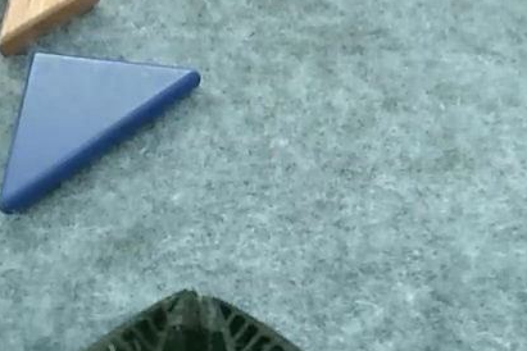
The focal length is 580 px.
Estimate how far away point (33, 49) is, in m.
0.174
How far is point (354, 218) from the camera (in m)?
0.161
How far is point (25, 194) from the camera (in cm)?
15.1
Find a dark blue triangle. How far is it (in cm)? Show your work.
Location: (85, 103)
Opposite edges: (37, 52), (106, 151)
Size in the image = √((106 − 37)² + (151 − 52)²) = 121 px
Real size ≈ 3.5 cm
Depth = focal length × real size ÷ size in the image = 580 × 3.5 ÷ 121 = 16.8 cm
